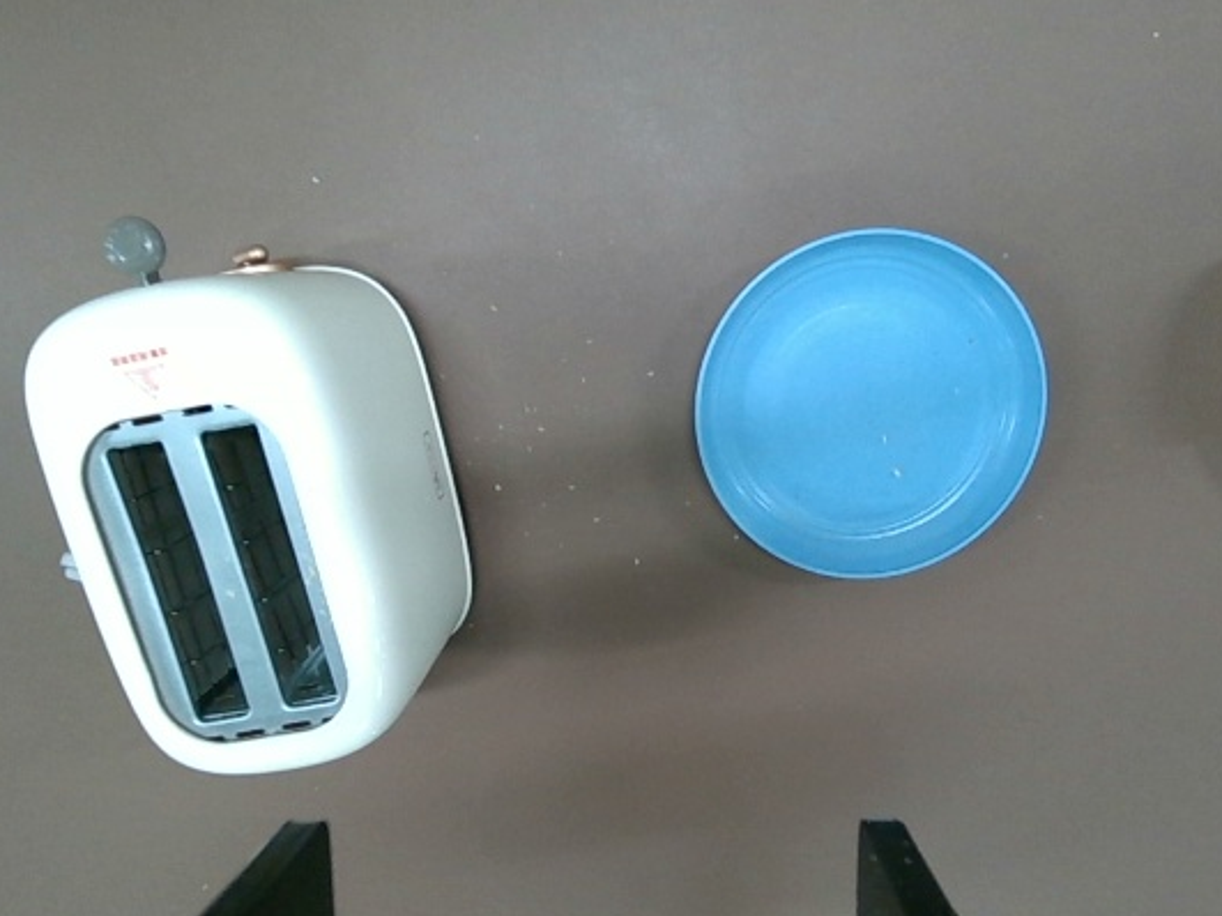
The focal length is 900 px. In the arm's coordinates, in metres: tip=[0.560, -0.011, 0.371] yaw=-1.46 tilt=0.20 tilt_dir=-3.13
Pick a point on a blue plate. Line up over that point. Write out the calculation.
Blue plate: pixel (871, 403)
Spot straight below the gripper: (648, 427)
Error right in the picture: about 0.130 m
Error up in the picture: about 0.012 m
Picture right, in the arm's axes = (cos(yaw), sin(yaw)) = (cos(-1.46), sin(-1.46)) = (0.111, -0.994)
Picture up, in the arm's axes = (-sin(yaw), cos(yaw)) = (0.994, 0.111)
Move = error right * picture right + error up * picture up = 0.130 * (0.111, -0.994) + 0.012 * (0.994, 0.111) = (0.026, -0.128) m
New position = tip + move = (0.560, -0.011) + (0.026, -0.128) = (0.586, -0.139) m
Length of the move = sqrt(0.026^2 + (-0.128)^2) = 0.131 m
Lined up before the move (within 0.02 m)? 0.131 >= 0.02, so no
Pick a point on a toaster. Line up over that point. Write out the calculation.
Toaster: pixel (251, 544)
Spot straight below the gripper: (648, 427)
Error right in the picture: about -0.175 m
Error up in the picture: about -0.022 m
Picture right, in the arm's axes = (cos(yaw), sin(yaw)) = (cos(-1.46), sin(-1.46)) = (0.111, -0.994)
Picture up, in the arm's axes = (-sin(yaw), cos(yaw)) = (0.994, 0.111)
Move = error right * picture right + error up * picture up = -0.175 * (0.111, -0.994) + (-0.022) * (0.994, 0.111) = (-0.041, 0.172) m
New position = tip + move = (0.560, -0.011) + (-0.041, 0.172) = (0.519, 0.161) m
Length of the move = sqrt((-0.041)^2 + 0.172^2) = 0.177 m
Lined up before the move (within 0.02 m)? 0.177 >= 0.02, so no
